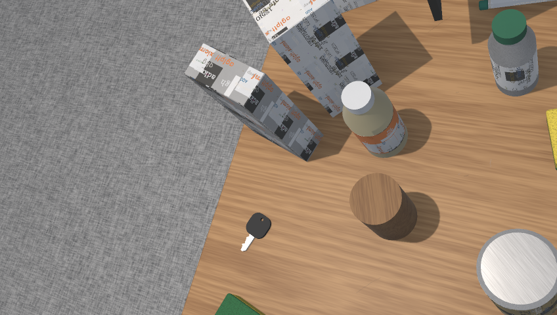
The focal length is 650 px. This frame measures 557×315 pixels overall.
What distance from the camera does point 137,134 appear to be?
1750mm

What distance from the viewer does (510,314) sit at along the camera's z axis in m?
0.570

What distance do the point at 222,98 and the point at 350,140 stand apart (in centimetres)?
17.3

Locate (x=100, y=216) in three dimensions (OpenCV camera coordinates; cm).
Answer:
(-47.0, 15.7, 171.3)

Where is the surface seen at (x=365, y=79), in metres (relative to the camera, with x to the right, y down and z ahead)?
(0.098, -0.088, 0.730)

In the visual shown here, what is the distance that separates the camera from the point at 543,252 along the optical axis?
1.704 ft

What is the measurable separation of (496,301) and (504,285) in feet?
0.049

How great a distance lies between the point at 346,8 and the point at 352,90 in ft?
0.672

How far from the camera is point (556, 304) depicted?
1.870ft

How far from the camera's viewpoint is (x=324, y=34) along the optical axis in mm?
628

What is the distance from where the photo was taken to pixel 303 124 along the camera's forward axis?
714 millimetres

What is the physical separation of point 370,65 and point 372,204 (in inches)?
6.51

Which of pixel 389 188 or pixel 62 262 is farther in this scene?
pixel 62 262

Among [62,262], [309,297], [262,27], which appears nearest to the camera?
[262,27]

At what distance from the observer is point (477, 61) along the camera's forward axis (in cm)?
72.0

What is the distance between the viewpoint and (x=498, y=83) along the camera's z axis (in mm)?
685

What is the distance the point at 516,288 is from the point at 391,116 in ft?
0.704

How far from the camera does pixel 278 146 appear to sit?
2.571ft

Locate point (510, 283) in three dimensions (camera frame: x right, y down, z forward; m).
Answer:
(0.186, 0.101, 0.522)

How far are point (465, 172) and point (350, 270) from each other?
16.1 centimetres

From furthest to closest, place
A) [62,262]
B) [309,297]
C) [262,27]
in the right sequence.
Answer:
[62,262] → [309,297] → [262,27]

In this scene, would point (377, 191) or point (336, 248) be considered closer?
point (377, 191)

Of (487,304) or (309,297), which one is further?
(309,297)
